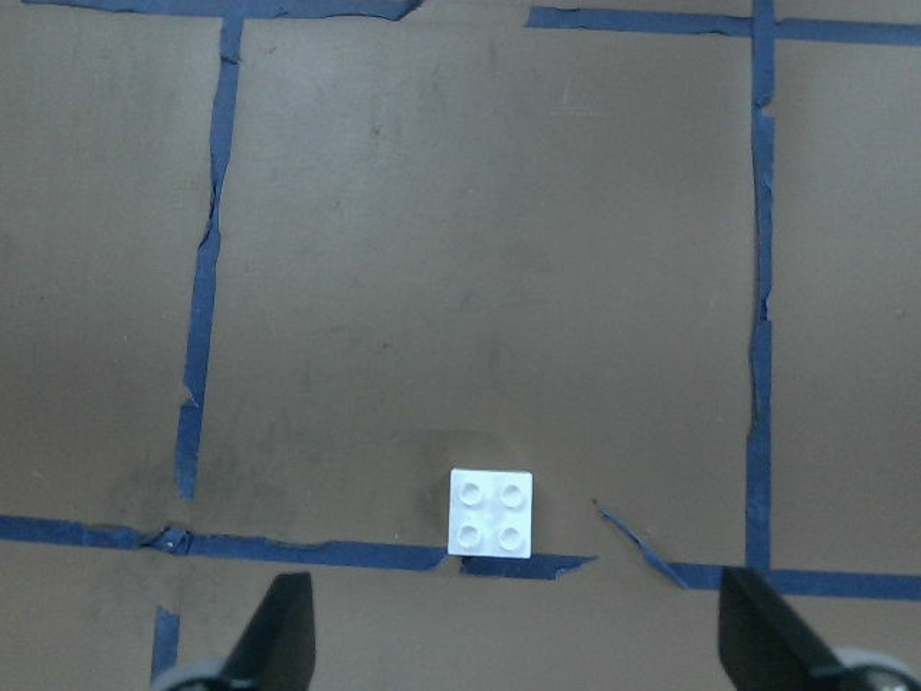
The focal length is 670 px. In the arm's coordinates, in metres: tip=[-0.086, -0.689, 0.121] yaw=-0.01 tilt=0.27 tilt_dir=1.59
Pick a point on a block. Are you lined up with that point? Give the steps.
Block: at (491, 500)
Going straight down, the gripper lands at: (499, 536)
Error right in the picture: about -0.002 m
Error up in the picture: about 0.013 m
Picture right, in the arm's axes = (cos(yaw), sin(yaw)) = (cos(-0.01), sin(-0.01)) = (1.000, -0.010)
Picture up, in the arm's axes = (-sin(yaw), cos(yaw)) = (0.010, 1.000)
Move = error right * picture right + error up * picture up = -0.002 * (1.000, -0.010) + 0.013 * (0.010, 1.000) = (-0.002, 0.013) m
New position = tip + move = (-0.086, -0.689) + (-0.002, 0.013) = (-0.088, -0.676) m
Distance to move = sqrt((-0.002)^2 + 0.013^2) = 0.013 m
Lined up (within 0.02 m)? 0.013 < 0.02, so yes
